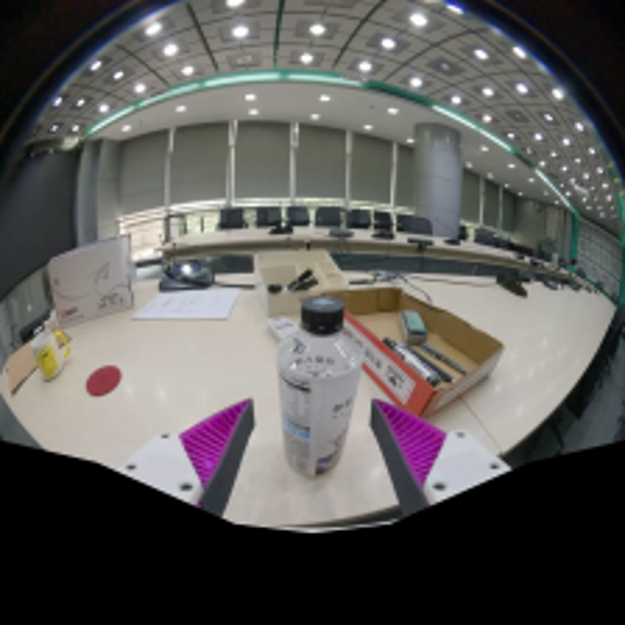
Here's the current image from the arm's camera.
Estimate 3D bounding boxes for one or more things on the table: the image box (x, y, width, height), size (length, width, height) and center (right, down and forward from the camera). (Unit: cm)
1. white bottle: [279, 296, 84, 181]; [6.1, 4.1, 18.9]; [0.4, 8.7, 19.7] cm

